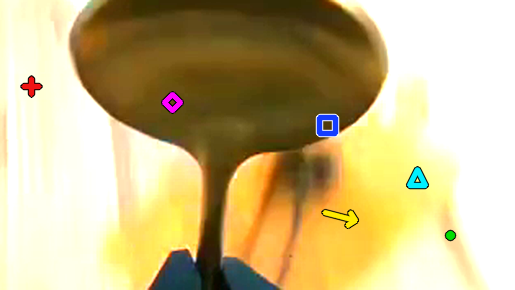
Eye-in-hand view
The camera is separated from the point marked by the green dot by 368 millimetres.
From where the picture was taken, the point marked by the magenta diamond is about 95 millimetres away.
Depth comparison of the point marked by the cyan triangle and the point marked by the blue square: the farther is the point marked by the cyan triangle.
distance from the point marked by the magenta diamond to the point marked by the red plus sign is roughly 396 millimetres
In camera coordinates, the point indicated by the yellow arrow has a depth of 375 millimetres.
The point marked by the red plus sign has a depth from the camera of 444 millimetres.
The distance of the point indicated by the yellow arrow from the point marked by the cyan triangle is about 54 millimetres.
